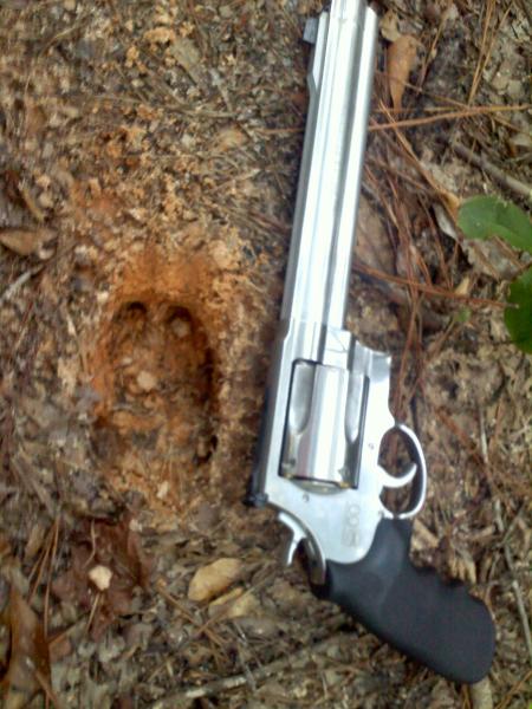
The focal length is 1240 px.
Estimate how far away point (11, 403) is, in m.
0.648
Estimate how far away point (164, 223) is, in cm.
67.5
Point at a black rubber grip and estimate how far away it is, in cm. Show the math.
Position in the image: (413, 607)
Edges: (328, 563), (488, 664)
Apparent size = sqrt((488 - 328)^2 + (664 - 563)^2) = 189 px
Real size: about 9.9 cm
Depth = focal length * real size / apparent size = 1240 * 9.9 / 189 = 65.0 cm
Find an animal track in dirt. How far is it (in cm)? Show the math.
Position in the image: (156, 382)
Edges: (154, 509), (159, 254)
Apparent size = sqrt((159 - 154)^2 + (509 - 254)^2) = 255 px
Real size: about 14.2 cm
Depth = focal length * real size / apparent size = 1240 * 14.2 / 255 = 69.1 cm
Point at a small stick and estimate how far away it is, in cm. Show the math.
Position in the image: (257, 672)
Edges: (162, 706), (351, 637)
Apparent size = sqrt((351 - 162)^2 + (706 - 637)^2) = 201 px
Real size: about 10.8 cm
Depth = focal length * real size / apparent size = 1240 * 10.8 / 201 = 66.6 cm
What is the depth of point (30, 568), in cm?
64.3
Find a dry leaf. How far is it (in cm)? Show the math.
Position in the image: (372, 240)
Edges: (361, 196), (383, 272)
Apparent size = sqrt((383 - 361)^2 + (272 - 196)^2) = 79 px
Real size: about 4.5 cm
Depth = focal length * real size / apparent size = 1240 * 4.5 / 79 = 70.6 cm
